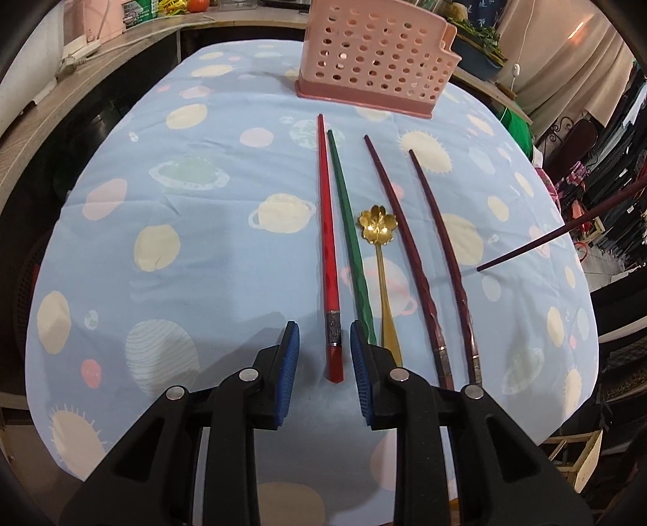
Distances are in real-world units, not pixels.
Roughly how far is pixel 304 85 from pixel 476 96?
0.712m

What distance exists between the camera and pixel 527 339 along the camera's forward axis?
16.1 cm

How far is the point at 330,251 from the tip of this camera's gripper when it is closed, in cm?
5.0

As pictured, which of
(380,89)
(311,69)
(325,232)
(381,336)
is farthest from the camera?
(380,89)

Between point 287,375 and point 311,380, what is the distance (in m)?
0.040

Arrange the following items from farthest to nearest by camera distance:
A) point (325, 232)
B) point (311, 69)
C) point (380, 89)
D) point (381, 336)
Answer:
1. point (380, 89)
2. point (311, 69)
3. point (325, 232)
4. point (381, 336)

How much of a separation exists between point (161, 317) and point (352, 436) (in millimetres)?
127

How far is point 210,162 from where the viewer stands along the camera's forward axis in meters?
0.173

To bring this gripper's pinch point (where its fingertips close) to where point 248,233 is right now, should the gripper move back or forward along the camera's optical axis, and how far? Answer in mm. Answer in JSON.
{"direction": "forward", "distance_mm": 22}

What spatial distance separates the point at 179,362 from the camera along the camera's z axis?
111mm

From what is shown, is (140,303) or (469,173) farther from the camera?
(469,173)

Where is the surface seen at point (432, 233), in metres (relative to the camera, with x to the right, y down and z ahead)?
(0.087, -0.023, 0.185)

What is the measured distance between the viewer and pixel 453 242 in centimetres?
18.6

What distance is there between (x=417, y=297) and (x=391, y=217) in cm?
5.9

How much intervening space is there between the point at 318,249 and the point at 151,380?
0.131 meters

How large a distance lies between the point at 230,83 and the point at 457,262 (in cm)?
32.3

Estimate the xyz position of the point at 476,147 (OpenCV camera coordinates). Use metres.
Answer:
(0.213, -0.161, 0.275)

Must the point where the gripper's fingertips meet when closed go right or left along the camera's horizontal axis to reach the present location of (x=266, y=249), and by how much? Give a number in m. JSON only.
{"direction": "left", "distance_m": 0.035}

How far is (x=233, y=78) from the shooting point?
0.244m

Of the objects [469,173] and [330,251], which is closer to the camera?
[330,251]

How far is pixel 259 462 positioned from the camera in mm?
97

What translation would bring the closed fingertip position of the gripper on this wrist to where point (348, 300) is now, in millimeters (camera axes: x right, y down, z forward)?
(15, -12, 17)

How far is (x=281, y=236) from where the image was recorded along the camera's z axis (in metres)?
0.157

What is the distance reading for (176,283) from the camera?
0.423 ft

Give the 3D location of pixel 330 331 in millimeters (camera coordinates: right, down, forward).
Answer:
(4, 39, 136)

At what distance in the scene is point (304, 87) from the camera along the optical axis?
0.758 feet

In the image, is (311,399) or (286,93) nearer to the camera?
(311,399)
